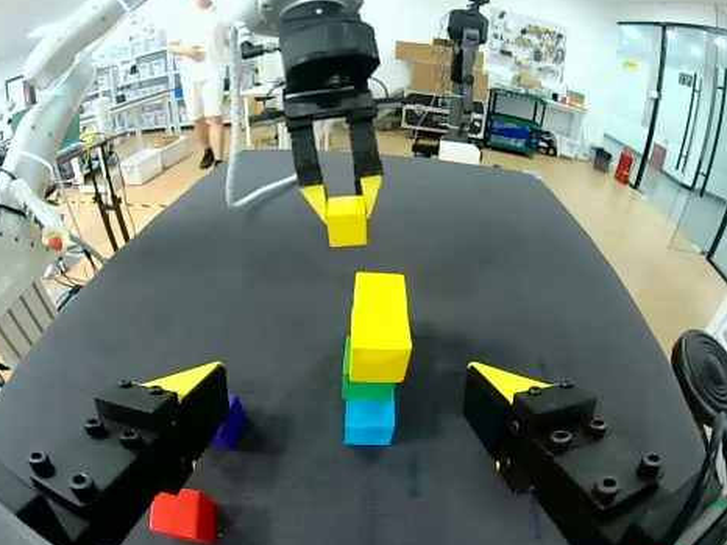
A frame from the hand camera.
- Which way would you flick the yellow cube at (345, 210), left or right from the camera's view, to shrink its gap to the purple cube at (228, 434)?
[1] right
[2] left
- [2] left
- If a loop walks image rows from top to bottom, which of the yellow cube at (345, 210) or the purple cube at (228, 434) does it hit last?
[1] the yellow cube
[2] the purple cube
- [2] the purple cube
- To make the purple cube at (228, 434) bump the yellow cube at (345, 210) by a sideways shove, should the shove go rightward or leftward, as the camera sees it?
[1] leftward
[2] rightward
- [2] rightward
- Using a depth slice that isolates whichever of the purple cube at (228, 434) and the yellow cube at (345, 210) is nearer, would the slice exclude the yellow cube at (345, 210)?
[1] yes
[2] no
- [1] yes
